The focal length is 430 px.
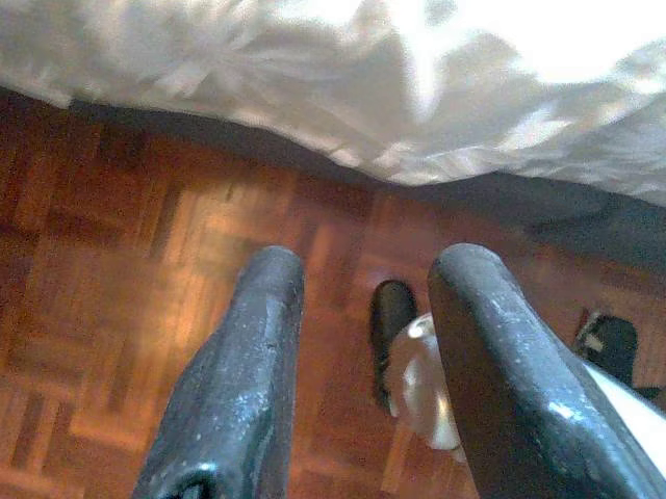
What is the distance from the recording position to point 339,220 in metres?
0.703

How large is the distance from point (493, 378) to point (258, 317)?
0.038 metres

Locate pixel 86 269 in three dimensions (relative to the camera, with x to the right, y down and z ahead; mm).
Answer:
(-428, 36, 737)

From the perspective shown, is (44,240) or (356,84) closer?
(356,84)

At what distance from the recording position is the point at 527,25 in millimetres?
251

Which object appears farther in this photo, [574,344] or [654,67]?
[574,344]

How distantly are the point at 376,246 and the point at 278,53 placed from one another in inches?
17.48

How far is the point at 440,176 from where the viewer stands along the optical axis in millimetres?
380

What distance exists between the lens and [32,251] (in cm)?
74.9

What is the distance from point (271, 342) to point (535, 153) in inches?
12.34

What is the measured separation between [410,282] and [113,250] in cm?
51.5

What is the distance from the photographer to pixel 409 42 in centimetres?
26.5

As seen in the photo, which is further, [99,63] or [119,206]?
[119,206]

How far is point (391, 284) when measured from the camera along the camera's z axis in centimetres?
68.0

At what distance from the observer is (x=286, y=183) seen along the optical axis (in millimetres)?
709

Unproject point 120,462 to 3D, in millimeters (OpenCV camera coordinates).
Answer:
(-363, 369, 723)

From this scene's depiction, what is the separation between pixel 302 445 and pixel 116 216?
510mm

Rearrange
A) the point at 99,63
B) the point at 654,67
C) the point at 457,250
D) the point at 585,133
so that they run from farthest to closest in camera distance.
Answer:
the point at 99,63 > the point at 585,133 > the point at 654,67 > the point at 457,250

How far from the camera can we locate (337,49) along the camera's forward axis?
0.281 m

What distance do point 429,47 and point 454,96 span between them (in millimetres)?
36

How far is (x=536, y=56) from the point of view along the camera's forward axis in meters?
0.256

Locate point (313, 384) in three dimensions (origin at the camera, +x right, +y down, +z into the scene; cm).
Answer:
(-2.8, 22.8, 70.8)

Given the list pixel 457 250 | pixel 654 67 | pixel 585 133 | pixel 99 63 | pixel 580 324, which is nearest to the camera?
pixel 457 250
